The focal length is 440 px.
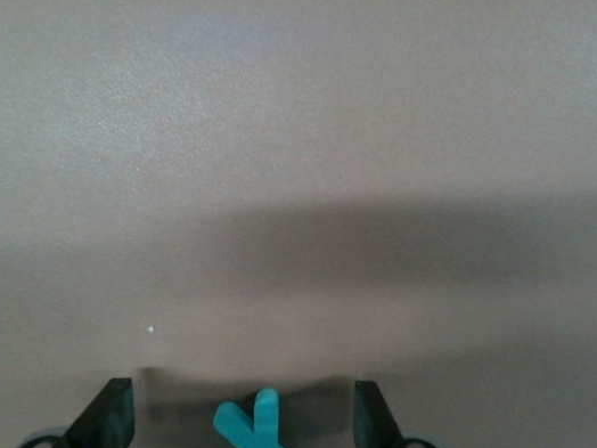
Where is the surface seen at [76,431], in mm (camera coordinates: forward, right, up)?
(114, -60, -56)

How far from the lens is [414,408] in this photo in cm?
15.7

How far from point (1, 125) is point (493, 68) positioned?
167 mm

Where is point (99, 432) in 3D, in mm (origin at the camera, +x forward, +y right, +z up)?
(120, -56, -59)

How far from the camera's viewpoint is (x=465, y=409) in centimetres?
15.7

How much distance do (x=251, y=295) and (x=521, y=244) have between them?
0.305ft

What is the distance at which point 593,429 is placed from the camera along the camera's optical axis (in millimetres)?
157

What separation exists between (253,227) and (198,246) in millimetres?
20

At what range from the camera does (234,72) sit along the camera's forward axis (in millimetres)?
146

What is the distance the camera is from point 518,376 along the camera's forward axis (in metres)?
0.155

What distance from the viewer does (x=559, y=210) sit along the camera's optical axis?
0.149 m

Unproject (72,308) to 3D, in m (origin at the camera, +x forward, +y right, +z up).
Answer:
(0.155, -0.082, -0.031)

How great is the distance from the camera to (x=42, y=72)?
0.147 meters

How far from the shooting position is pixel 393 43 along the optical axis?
0.475ft

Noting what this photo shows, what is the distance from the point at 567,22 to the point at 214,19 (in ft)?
0.368

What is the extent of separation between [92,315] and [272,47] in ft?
0.370

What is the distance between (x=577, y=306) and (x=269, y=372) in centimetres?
10.8

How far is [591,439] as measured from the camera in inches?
6.19
